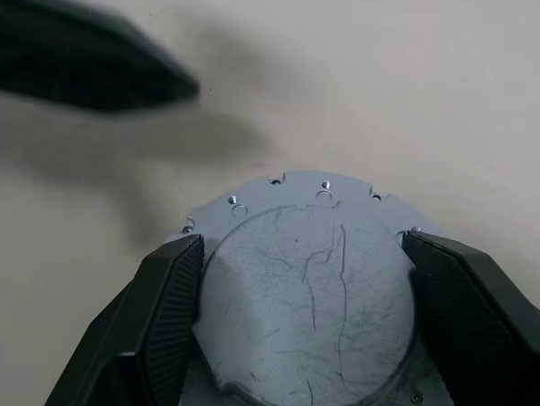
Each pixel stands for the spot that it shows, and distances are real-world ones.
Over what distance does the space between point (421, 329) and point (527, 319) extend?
0.028 meters

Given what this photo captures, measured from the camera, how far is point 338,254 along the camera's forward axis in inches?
3.69

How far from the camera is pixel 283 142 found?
0.529ft

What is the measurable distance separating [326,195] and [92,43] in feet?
0.267

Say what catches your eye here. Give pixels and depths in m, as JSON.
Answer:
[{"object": "lid", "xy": [305, 294], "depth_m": 0.088}]

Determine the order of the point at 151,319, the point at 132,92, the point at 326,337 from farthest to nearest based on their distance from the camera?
1. the point at 132,92
2. the point at 326,337
3. the point at 151,319

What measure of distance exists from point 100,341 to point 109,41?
0.086 m

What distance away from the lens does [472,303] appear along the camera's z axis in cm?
6.9

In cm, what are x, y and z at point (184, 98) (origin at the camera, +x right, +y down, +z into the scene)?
(-3.0, -3.6, 12.3)

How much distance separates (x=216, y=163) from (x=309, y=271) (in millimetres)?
80

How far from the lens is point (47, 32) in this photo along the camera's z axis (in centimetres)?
9.5

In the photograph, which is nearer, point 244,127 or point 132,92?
point 132,92

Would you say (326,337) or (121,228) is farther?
(121,228)

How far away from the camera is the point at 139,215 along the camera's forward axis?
0.144 m

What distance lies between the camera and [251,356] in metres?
0.080

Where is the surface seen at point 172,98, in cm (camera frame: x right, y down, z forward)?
(-3.3, -3.5, 12.0)

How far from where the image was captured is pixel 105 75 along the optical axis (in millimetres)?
106

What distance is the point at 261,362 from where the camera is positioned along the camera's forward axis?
79 mm
